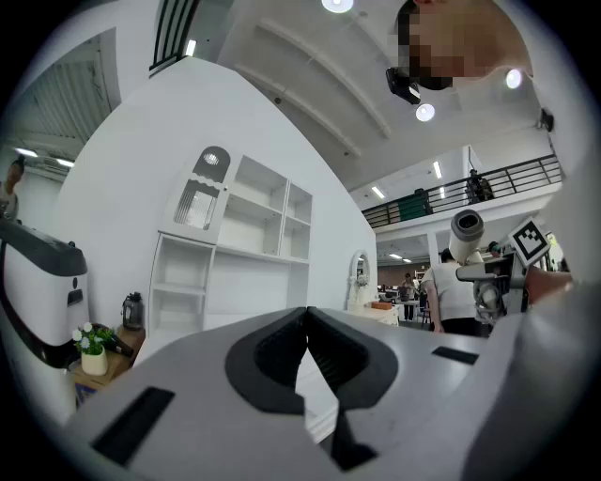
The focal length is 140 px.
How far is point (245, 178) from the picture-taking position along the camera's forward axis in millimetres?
1077

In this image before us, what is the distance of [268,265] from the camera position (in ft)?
3.777

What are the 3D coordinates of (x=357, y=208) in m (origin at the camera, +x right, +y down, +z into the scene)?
(0.905, -0.526, 2.314)

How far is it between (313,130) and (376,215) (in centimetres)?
357.4

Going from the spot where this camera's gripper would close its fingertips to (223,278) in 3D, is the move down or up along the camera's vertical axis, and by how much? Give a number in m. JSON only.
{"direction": "down", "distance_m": 0.228}

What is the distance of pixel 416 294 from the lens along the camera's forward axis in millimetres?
3922

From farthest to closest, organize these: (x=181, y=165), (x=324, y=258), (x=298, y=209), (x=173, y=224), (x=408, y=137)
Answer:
(x=408, y=137) > (x=324, y=258) > (x=298, y=209) > (x=181, y=165) > (x=173, y=224)

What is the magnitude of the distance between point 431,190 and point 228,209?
17.114 ft

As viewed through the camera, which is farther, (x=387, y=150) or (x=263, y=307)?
(x=387, y=150)

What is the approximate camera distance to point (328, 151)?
453.6 cm

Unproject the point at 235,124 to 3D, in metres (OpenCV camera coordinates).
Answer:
(-0.651, -1.079, 1.044)

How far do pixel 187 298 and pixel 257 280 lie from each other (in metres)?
0.518

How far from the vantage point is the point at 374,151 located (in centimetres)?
450.0

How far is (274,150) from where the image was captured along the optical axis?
1.328 metres

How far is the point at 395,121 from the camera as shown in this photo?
351.8 centimetres

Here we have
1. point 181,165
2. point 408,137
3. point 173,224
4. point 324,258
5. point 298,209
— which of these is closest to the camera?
point 173,224

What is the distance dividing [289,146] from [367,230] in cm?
188.5

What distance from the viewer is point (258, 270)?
1.090 metres

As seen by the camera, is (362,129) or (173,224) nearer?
(173,224)

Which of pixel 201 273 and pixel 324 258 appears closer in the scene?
pixel 201 273

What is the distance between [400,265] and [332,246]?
6.695 metres

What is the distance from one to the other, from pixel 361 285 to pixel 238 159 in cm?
183.8

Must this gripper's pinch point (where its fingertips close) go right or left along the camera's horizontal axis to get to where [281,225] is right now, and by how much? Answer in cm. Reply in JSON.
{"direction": "left", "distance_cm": 17.1}

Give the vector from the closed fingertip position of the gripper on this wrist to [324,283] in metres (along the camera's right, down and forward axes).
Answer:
(0.210, 0.429, 1.378)

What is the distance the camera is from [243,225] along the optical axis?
3.403 feet

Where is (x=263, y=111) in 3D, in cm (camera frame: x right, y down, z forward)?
(-48.9, -152.6, 132.2)

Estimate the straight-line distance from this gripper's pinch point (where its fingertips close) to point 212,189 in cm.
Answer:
83.5
